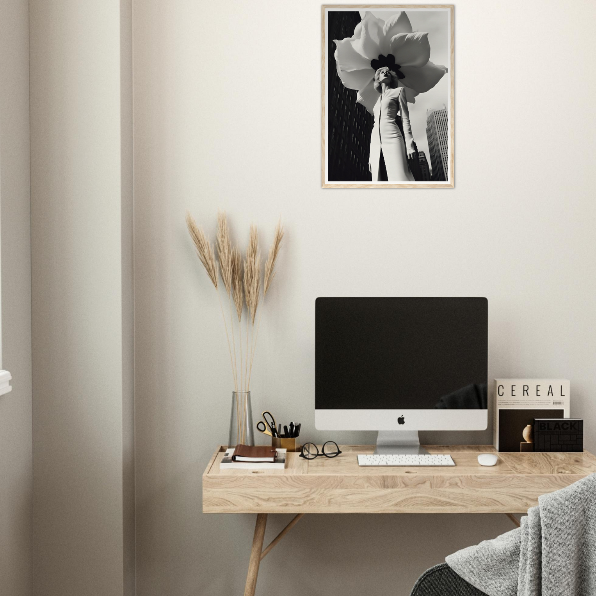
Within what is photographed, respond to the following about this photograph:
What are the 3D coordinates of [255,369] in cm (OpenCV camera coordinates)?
(-15, 25, 224)

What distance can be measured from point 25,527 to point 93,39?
155cm

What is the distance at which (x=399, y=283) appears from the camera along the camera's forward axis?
2.22 meters

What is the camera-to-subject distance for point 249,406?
2119mm

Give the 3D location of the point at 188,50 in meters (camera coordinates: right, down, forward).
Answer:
(-0.37, -0.84, 2.22)

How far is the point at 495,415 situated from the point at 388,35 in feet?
4.35

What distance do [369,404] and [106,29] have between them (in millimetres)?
1444

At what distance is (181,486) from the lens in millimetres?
2252

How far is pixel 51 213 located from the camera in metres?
2.07

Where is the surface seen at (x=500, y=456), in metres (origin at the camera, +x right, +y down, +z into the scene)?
(0.64, 0.50, 2.04)

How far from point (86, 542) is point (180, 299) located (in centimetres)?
84

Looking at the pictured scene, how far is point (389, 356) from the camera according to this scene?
204 cm

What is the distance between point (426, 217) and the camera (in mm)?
2213

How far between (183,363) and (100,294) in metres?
0.37

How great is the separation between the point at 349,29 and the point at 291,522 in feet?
5.40

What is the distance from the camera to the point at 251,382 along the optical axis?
2241mm

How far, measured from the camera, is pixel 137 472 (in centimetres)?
226

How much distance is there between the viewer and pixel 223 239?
2.16 meters
